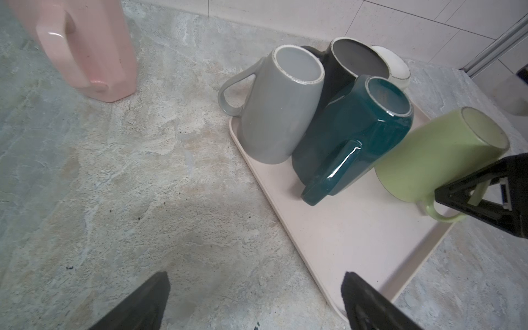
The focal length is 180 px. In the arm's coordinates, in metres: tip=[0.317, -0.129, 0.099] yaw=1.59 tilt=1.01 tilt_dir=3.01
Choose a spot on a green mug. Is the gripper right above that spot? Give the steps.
Green mug: at (461, 141)
Going straight down, the gripper lands at: (231, 287)
Offset right in the image ~ 0.217 m
Offset up in the image ~ 0.118 m
Image right, in the arm's axes = (cos(yaw), sin(yaw)) = (cos(1.59), sin(1.59)) = (-0.019, 1.000)
Image up, in the arm's axes = (-sin(yaw), cos(yaw)) = (-1.000, -0.019)
Move = offset right * image right + offset up * image up = 0.217 * (-0.019, 1.000) + 0.118 * (-1.000, -0.019) = (-0.122, 0.215) m
New position = tip + move = (0.317, -0.129) + (-0.122, 0.215) = (0.195, 0.086) m
Distance to move = sqrt((-0.122)**2 + 0.215**2) = 0.247 m
Lined up (within 0.02 m)? 0.247 >= 0.02, so no
